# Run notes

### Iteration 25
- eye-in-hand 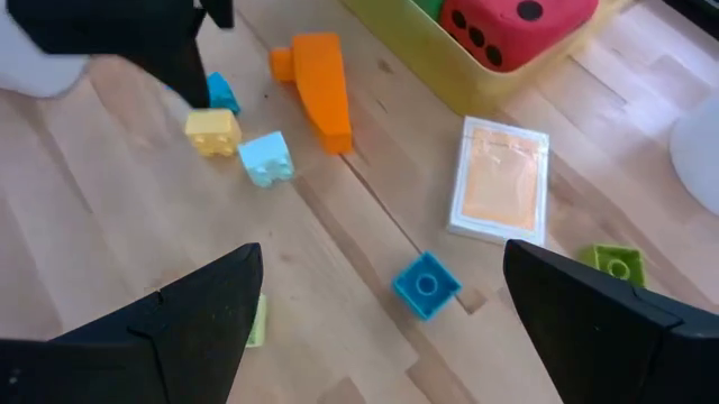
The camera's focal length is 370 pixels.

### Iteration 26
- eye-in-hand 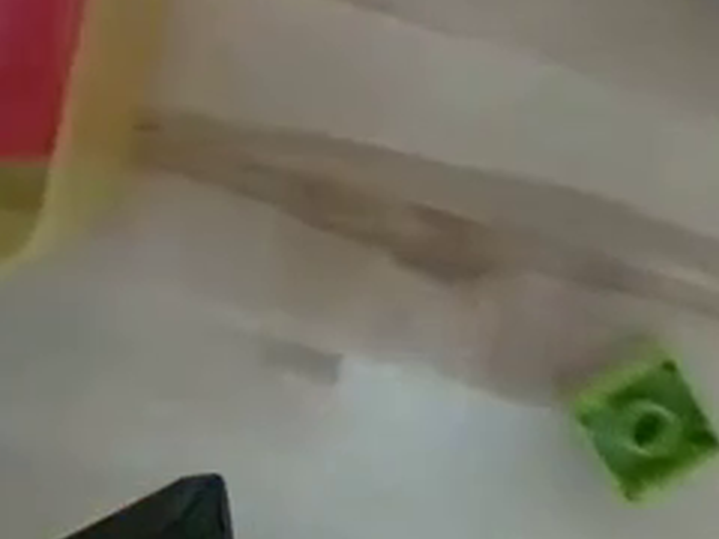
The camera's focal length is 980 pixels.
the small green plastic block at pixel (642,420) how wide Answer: approximately 3 centimeters
